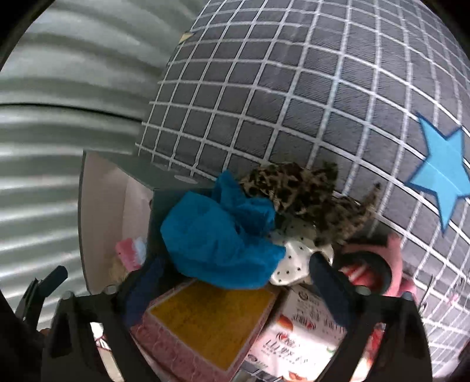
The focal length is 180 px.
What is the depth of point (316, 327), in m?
0.113
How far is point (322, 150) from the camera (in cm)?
15.0
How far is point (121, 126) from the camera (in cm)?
62.4
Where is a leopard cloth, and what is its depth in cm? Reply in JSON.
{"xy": [297, 191], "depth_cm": 11.1}
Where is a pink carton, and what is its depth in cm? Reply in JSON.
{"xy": [206, 323], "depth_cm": 10.2}
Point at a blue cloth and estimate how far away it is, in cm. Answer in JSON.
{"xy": [217, 235], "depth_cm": 9.6}
